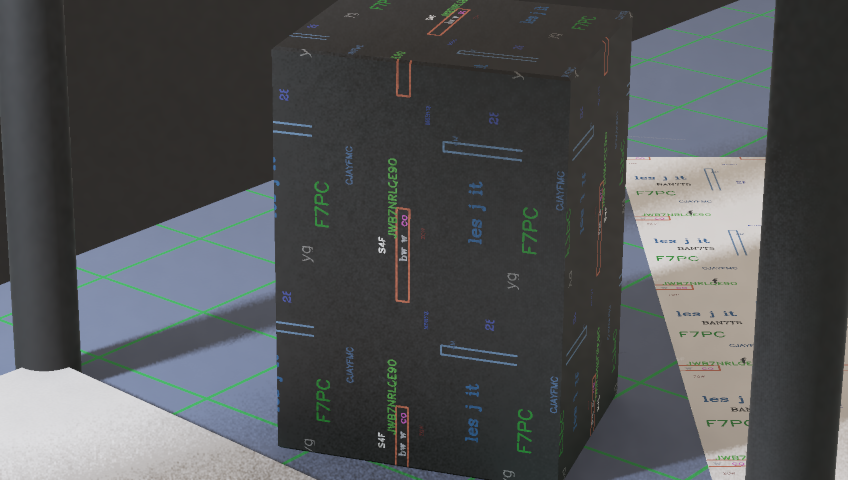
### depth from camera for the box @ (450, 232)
25.6 inches

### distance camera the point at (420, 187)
25.6 inches

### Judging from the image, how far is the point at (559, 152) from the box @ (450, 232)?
1.6 inches

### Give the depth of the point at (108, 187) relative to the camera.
126.6 inches

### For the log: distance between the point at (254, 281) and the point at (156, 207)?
92.7 inches

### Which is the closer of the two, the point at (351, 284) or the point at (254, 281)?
the point at (351, 284)

